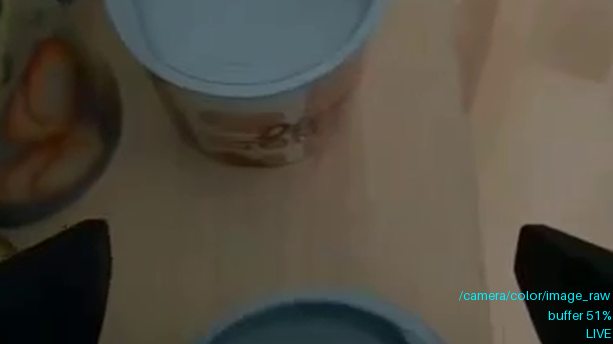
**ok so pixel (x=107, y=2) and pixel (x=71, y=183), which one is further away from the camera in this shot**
pixel (x=71, y=183)

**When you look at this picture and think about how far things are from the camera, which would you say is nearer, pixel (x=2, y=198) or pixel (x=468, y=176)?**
pixel (x=2, y=198)

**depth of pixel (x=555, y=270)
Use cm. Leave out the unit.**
9.8

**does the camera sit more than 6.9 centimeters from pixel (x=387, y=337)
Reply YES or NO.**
YES

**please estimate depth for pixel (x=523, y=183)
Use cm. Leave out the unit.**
32.8

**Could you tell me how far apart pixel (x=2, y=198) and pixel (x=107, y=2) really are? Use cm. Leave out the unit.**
5.6

